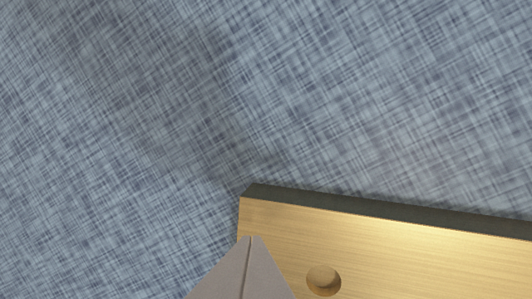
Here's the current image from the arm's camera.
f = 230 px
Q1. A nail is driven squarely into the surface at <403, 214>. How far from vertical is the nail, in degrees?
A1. Approx. 90°.

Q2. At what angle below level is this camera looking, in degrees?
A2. Approx. 76°.

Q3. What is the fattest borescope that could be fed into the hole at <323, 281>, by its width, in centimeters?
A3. Approx. 2 centimetres.

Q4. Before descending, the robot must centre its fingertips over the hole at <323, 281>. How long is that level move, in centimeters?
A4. Approx. 5 centimetres.

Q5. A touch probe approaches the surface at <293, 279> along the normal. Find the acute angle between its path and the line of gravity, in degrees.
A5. Approx. 0°.

